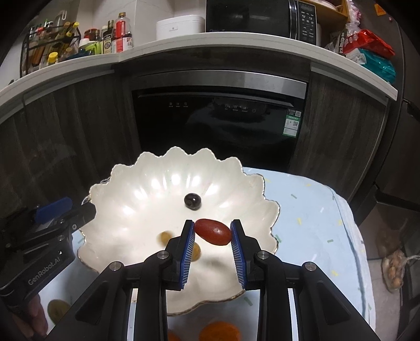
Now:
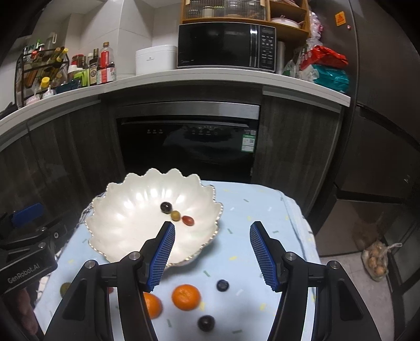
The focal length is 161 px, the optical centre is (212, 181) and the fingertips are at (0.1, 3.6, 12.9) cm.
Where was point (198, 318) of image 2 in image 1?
out of view
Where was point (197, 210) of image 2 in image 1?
[235, 207]
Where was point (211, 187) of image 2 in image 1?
[260, 177]
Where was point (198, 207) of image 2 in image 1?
[238, 203]
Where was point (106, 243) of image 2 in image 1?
[104, 250]
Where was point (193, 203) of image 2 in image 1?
[231, 197]
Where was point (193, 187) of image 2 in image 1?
[230, 175]
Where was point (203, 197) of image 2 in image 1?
[247, 190]
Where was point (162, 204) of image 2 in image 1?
[187, 196]
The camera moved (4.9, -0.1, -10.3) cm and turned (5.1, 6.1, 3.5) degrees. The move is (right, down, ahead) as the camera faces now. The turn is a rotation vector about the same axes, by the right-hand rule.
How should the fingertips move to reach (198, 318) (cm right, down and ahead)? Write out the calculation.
Same point in image 1: out of view, so can't triangulate
Depth: about 17.7 cm
Right of the camera: about -2.1 cm
Down from the camera: about 20.9 cm
Offset = (right, down, depth) - fingertips = (-2.1, 20.9, 17.7) - (0.1, 3.6, 12.9) = (-2.2, 17.3, 4.8) cm
Would closing now pinch that exact spot? no
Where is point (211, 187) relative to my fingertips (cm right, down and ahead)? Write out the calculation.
Same point in image 1: (260, 177)
Lens distortion: small
Without the rotation = (260, 177) rotated by (-5.1, -6.1, -3.5) degrees = (242, 189)
Disparity in x = 242 - 211 = 31 px
Pixels from centre = 242 - 212 = 30 px
Depth = (focal length * move right - pixels from centre * move ahead) / disparity = (161 * 4.9 - 30 * (-10.3)) / 31 = (788.9 - (-309)) / 31 = 1097.9 / 31 = 35.4 cm
Right of the camera = (x - centre x) * depth / focal length = (211 - 212) * 35.4 / 161 = -0.2 cm
Down from the camera = (y - centre y) * depth / focal length = (187 - 181) * 35.4 / 161 = 1.3 cm
Offset = (right, down, depth) - fingertips = (-0.2, 1.3, 35.4) - (0.1, 3.6, 12.9) = (-0.3, -2.3, 22.5) cm
Would closing now pinch that exact spot? no
